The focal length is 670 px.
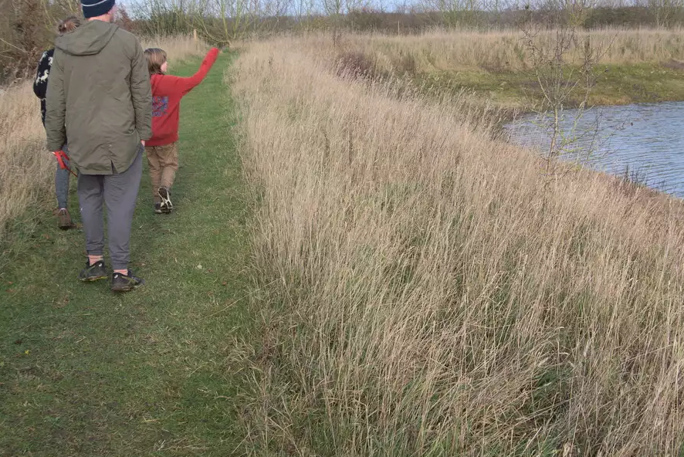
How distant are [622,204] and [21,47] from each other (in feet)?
50.3

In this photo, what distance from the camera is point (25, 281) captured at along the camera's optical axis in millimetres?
5144

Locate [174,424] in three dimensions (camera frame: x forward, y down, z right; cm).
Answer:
(350, 103, -87)

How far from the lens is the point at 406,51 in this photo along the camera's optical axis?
1126 inches

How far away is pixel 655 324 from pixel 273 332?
7.72 ft

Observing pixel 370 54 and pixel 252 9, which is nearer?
pixel 370 54

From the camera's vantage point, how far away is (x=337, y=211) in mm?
5665

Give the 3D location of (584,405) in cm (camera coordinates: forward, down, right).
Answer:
(322, 84, 115)

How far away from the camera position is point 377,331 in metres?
3.70

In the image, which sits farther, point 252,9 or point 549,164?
point 252,9

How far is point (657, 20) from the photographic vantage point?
43341mm

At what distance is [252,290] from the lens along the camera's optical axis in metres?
4.94

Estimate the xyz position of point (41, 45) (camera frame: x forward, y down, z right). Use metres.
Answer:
(17.94, -4.90, -8.08)

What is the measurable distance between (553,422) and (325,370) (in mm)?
1184

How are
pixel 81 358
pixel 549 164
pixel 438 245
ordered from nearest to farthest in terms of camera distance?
pixel 81 358
pixel 438 245
pixel 549 164

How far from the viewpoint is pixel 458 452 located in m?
2.85

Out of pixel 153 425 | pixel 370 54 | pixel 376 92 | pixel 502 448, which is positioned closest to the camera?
pixel 502 448

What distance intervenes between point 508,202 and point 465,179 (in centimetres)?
70

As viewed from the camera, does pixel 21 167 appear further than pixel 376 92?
No

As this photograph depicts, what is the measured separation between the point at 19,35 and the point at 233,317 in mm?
15828

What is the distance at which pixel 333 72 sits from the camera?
18123mm

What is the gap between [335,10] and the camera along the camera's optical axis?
139 feet

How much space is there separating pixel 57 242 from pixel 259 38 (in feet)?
105
